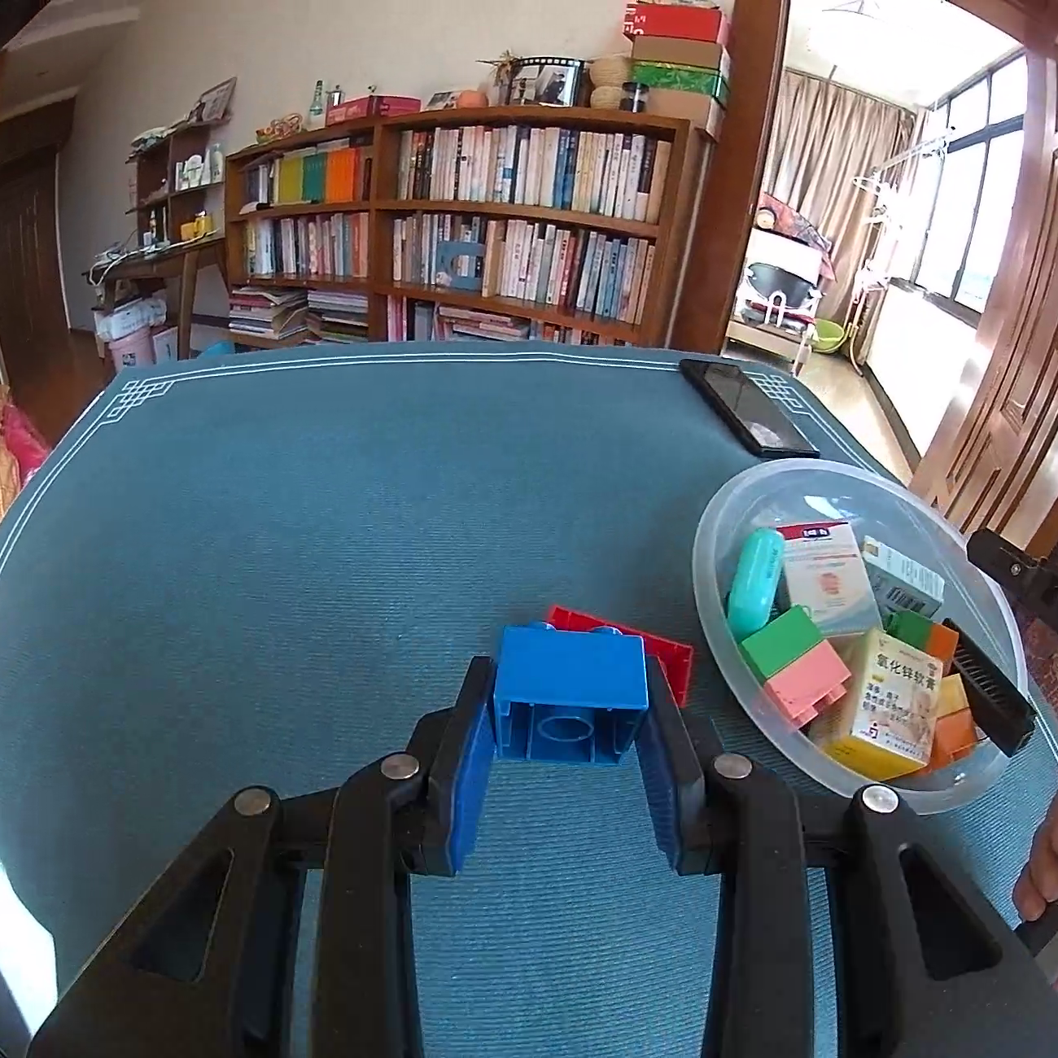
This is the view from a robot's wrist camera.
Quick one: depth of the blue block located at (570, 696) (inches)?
3.8 inches
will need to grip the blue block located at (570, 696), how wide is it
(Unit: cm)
3.1 centimetres
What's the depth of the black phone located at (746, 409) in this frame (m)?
0.422 metres
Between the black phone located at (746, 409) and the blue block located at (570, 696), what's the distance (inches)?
15.6 inches
